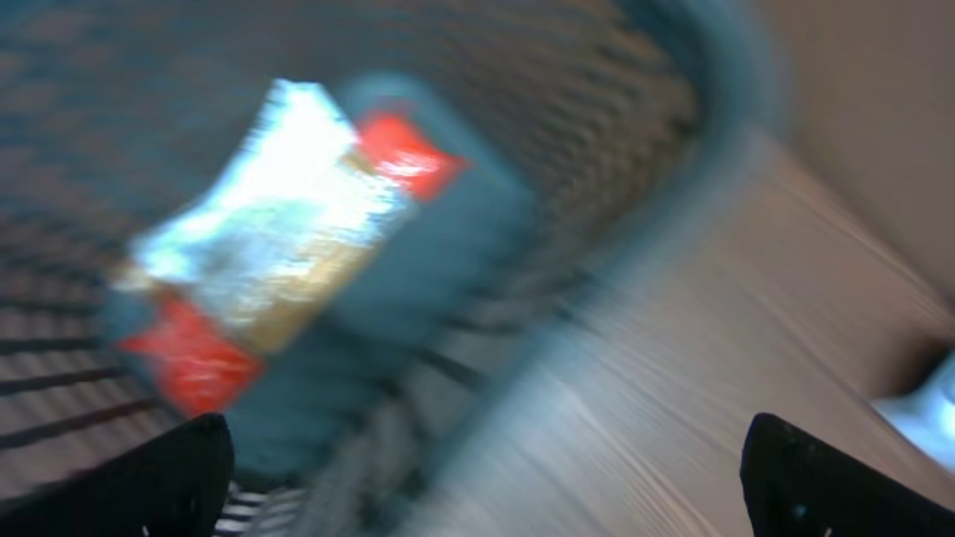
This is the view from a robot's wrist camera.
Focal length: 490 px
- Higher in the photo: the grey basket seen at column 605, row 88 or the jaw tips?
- The grey basket seen at column 605, row 88
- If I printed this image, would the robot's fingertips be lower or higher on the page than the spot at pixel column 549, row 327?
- Lower
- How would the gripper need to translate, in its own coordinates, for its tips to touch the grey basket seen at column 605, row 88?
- Right: 8.1 centimetres, up: 4.0 centimetres, forward: 26.0 centimetres
